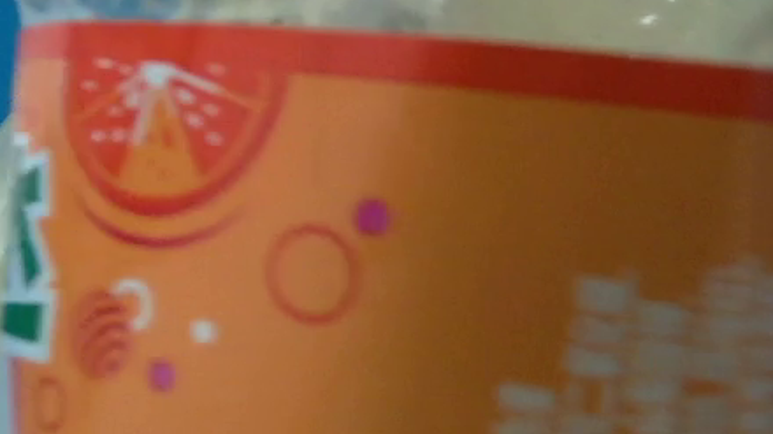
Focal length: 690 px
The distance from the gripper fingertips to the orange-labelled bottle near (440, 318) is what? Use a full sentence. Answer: The straight-line distance between the gripper tips and the orange-labelled bottle near (440, 318) is 55 mm.
